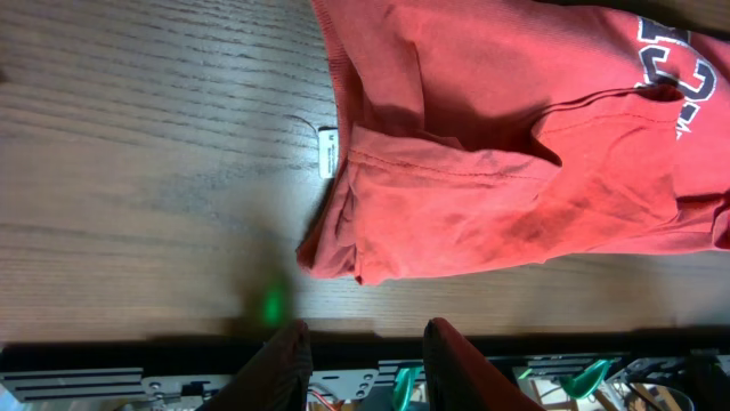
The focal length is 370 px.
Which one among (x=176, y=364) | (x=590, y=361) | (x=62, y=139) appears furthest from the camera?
(x=590, y=361)

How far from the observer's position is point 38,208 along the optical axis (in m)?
0.203

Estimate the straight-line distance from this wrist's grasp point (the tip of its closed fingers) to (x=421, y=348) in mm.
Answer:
296

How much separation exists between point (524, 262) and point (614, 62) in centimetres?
13.6

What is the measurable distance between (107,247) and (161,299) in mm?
61

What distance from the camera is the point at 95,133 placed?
0.178m

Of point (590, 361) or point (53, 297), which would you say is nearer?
point (53, 297)

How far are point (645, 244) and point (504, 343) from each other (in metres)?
0.175

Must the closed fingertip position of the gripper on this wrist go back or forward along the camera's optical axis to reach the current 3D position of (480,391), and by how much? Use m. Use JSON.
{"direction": "back", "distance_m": 0.035}

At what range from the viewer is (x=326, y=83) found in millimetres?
177

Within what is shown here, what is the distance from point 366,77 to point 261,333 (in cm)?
24.8

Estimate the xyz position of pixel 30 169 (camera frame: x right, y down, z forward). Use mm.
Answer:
(-172, -19, 187)

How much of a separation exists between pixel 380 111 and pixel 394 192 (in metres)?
0.039

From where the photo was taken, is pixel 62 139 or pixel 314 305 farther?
pixel 314 305

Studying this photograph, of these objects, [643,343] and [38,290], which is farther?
[643,343]

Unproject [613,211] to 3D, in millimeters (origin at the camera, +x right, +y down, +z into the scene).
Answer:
(161, 4, 241)

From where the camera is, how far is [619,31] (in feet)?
0.544

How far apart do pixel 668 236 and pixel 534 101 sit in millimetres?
188

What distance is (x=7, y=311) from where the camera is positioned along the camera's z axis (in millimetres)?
258

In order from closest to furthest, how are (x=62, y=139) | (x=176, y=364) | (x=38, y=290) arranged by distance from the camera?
(x=62, y=139), (x=38, y=290), (x=176, y=364)

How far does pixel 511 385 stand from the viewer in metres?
0.063

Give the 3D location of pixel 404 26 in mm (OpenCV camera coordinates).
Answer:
(16, -76, 157)

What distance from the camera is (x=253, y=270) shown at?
0.263 m

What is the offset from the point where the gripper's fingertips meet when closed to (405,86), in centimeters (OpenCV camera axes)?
(1.8, -8.7, 7.0)

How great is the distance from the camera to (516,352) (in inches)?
15.29

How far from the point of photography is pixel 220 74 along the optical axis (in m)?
0.168

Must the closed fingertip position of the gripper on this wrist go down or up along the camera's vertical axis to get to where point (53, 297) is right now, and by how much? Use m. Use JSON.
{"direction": "down", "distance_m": 0.030}
